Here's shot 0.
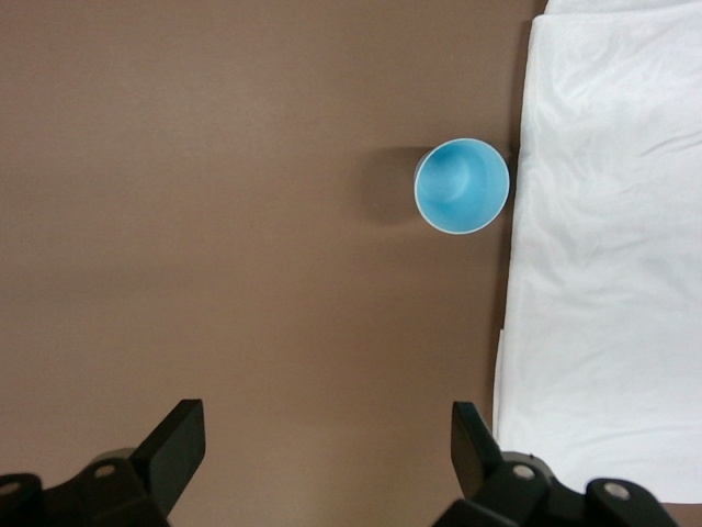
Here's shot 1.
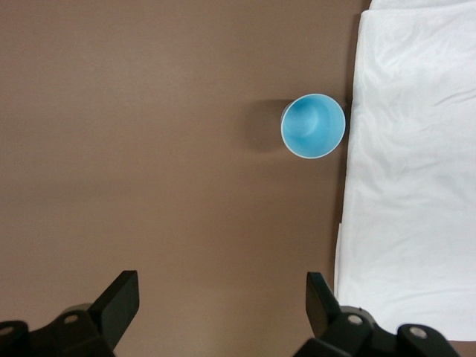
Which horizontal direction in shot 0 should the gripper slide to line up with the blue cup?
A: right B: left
A
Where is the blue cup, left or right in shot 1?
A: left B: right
B
